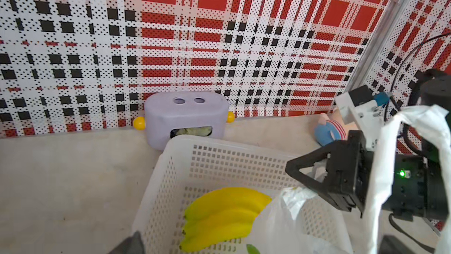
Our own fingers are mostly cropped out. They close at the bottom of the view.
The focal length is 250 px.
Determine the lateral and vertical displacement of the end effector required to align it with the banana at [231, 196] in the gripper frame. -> 5 cm left and 25 cm down
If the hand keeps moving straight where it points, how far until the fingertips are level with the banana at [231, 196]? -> about 27 cm
